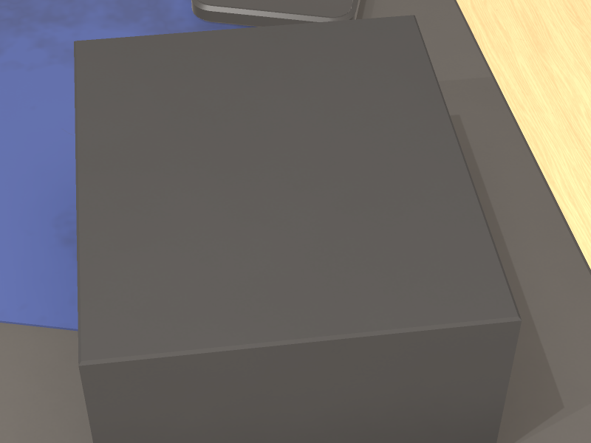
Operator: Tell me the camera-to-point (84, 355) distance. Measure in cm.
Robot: Approximately 30.4 centimeters.
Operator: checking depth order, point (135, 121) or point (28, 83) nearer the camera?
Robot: Point (135, 121).
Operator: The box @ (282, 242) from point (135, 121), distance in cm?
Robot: Approximately 6.7 centimeters.
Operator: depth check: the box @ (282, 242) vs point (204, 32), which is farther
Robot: Point (204, 32).
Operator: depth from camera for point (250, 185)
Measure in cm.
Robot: Approximately 34.7 centimeters.
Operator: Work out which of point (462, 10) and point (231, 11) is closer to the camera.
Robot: Point (231, 11).
